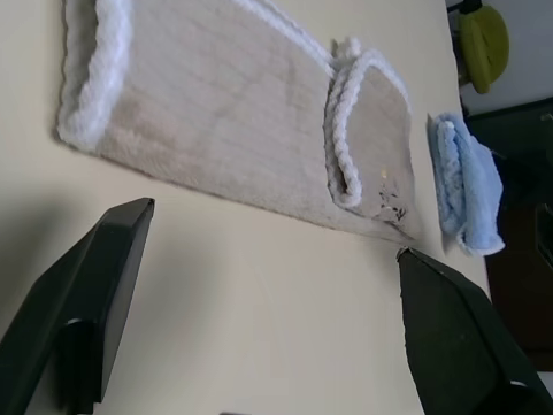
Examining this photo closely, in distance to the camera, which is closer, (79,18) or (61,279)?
(61,279)

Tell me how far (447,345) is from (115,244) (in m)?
0.076

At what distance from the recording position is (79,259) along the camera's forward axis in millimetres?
99

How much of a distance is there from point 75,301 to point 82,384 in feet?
0.063

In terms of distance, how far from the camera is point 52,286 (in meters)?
0.092

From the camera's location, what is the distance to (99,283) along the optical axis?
0.093 meters

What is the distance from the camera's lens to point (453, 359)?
0.309 feet

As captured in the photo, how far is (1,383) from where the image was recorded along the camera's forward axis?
0.073m

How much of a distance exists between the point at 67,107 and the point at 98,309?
0.305 ft

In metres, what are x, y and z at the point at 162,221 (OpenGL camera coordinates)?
(-0.046, -0.006, -0.181)

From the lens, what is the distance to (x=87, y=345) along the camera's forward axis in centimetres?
8.9

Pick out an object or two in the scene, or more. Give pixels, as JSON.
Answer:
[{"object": "towel", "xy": [217, 97]}]

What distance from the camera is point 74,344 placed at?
0.087 metres

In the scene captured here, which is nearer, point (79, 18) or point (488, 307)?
point (488, 307)

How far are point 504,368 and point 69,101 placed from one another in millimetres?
149

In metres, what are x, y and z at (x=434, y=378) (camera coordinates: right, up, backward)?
(0.034, -0.037, -0.100)

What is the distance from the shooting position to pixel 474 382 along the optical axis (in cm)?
8.6
